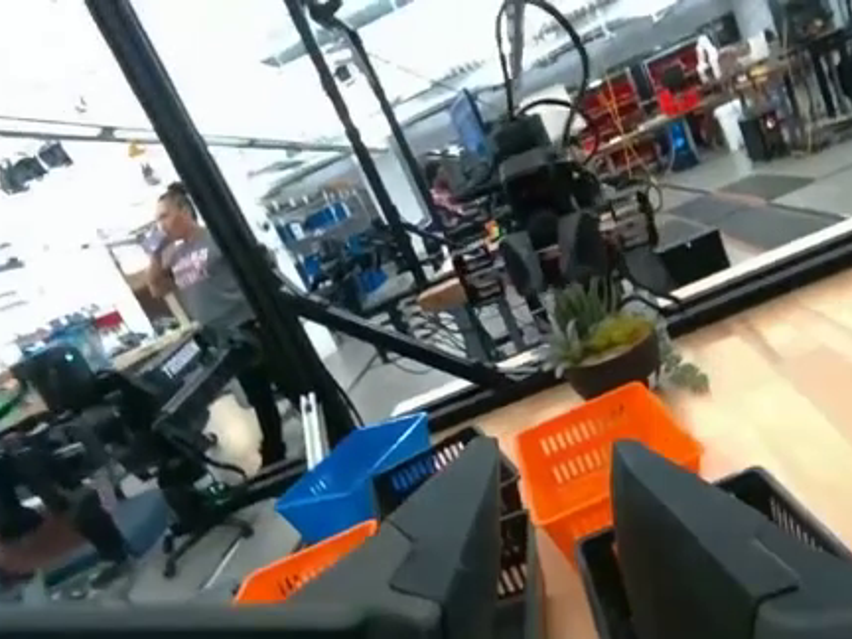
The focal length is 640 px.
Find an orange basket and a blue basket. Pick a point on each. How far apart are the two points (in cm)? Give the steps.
Orange basket: pixel (263, 582), depth ≈ 48.2 cm
Blue basket: pixel (324, 503), depth ≈ 59.1 cm
Offset in the image plane ≈ 3.9 cm
Depth offset = 59.1 − 48.2 = 10.9 cm
Distance = √(offset in the image plane² + depth offset²) = √(3.9² + 10.9²) = 11.6 cm
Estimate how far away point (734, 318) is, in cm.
73.9
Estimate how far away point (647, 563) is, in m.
0.089
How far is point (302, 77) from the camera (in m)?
4.033
